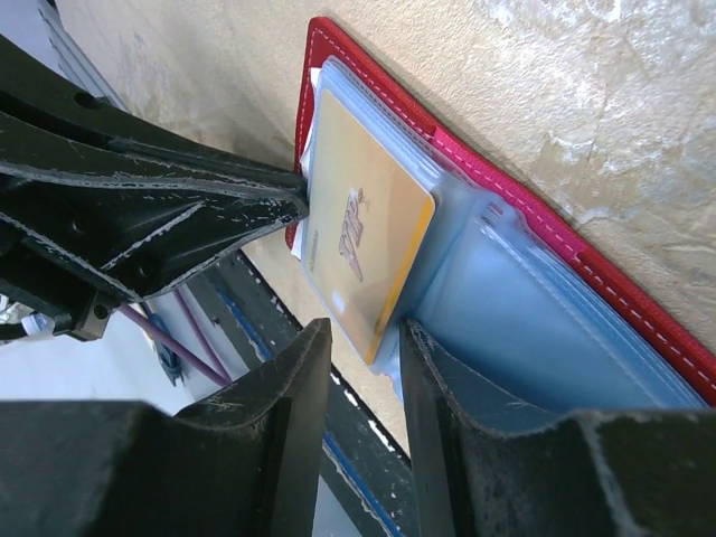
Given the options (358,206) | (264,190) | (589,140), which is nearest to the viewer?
(589,140)

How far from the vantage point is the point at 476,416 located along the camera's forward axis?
0.233ft

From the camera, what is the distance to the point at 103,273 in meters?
0.166

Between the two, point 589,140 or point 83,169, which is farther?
point 83,169

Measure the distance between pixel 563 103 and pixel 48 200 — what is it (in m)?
0.163

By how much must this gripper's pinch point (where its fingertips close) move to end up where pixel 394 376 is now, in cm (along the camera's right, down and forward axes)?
(1.2, 2.0, 1.7)

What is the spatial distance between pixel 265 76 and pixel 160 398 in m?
2.646

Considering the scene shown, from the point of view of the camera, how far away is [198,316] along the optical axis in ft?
1.385

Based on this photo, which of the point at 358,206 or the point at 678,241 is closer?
the point at 678,241

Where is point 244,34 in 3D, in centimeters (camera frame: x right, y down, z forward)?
(-4.8, -9.4, 17.0)

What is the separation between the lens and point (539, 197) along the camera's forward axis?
0.316 feet

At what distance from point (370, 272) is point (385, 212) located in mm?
24

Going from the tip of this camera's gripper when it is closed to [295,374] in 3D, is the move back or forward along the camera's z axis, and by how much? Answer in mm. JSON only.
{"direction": "back", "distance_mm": 56}

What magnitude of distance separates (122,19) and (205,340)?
0.279 meters

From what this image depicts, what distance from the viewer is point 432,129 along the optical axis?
4.21 inches

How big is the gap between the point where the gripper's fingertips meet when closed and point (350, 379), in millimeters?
75

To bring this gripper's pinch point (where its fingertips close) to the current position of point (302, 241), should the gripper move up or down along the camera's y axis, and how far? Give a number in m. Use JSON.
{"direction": "up", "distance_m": 0.032}

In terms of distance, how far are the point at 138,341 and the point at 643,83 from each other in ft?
9.752

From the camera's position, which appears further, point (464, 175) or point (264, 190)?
point (264, 190)

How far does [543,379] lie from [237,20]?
16.8 centimetres

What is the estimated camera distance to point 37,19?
496mm

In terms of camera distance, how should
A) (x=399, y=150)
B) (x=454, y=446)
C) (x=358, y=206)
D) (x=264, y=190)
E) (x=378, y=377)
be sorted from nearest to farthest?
(x=454, y=446) < (x=399, y=150) < (x=358, y=206) < (x=264, y=190) < (x=378, y=377)

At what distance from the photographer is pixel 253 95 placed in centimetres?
18.3

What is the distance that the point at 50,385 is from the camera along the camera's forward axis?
2.395m

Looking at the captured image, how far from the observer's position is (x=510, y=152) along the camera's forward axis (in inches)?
3.87

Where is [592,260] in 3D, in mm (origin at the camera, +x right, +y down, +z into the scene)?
(46, -3, 89)

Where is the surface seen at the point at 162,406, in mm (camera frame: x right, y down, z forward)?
(-1129, 727, 2418)
